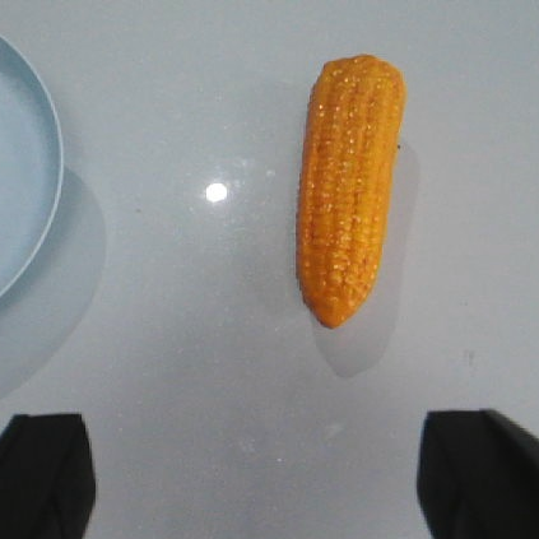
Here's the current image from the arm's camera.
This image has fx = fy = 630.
Prompt: is the corn thinner than 70 mm across
Answer in JSON.
Response: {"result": true}

Prompt: Need the corn's length. [mm] No need to be exact. Answer in JSON.
Response: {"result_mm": 131}

